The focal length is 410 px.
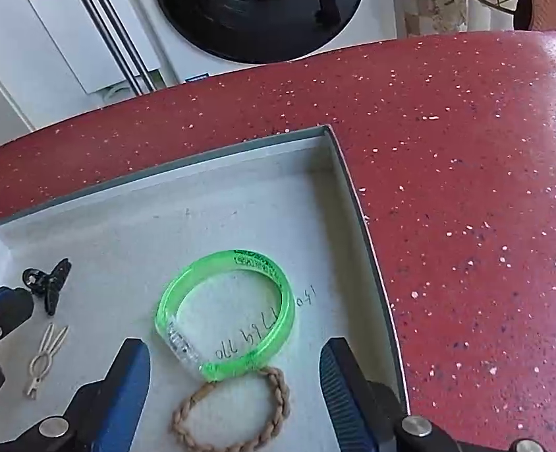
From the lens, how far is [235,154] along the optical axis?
0.26m

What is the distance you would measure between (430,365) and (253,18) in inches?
36.40

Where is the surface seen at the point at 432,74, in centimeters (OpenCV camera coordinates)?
(13.7, -13.1, 32.0)

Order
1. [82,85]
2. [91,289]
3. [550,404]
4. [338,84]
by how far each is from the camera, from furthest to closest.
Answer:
[82,85] > [338,84] > [91,289] > [550,404]

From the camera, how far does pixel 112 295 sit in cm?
24.6

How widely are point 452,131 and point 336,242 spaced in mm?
130

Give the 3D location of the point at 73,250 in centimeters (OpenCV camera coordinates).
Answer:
(-15.5, 1.8, 28.0)

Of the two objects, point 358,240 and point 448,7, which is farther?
point 448,7

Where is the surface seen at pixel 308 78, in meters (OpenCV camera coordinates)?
(0.030, -0.134, 0.352)

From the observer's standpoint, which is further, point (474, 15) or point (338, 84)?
point (474, 15)

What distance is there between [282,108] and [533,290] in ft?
0.78

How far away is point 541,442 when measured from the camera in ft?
0.47

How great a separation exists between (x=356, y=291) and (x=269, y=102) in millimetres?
198

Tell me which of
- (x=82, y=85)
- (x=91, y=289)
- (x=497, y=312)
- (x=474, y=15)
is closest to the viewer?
(x=497, y=312)

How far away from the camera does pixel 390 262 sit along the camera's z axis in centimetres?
22.5

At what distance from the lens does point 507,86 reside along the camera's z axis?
294 millimetres

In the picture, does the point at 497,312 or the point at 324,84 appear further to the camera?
the point at 324,84

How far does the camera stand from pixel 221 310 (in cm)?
22.4

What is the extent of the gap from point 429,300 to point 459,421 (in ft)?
0.22

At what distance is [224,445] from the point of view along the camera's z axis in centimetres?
17.5

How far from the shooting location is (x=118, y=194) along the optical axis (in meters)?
0.28

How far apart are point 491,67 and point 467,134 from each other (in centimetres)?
10.3

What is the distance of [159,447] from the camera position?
18.0cm
